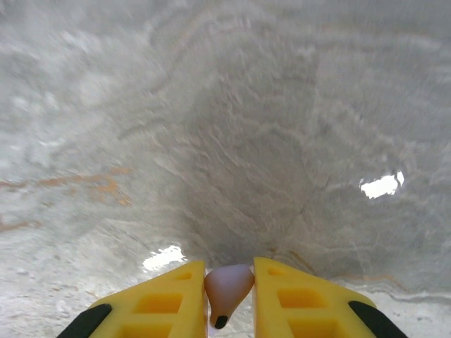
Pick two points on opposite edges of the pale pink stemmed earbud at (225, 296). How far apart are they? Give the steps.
Actual size ~ 1.3 cm
Opposite edges: (208, 299), (248, 293)
Size in pixels = sqrt((248 - 208)**2 + (299 - 293)**2) = 40 px
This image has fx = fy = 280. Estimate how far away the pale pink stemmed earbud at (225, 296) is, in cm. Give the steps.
Distance = focal length * actual size / size in pixels = 280 * 1.3 / 40 = 9.1 cm
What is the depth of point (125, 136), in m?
0.089
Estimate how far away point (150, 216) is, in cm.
9.7
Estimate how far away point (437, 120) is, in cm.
7.6
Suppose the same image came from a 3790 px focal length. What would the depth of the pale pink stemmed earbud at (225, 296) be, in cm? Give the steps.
Distance = focal length * actual size / size in pixels = 3790 * 1.3 / 40 = 123.2 cm
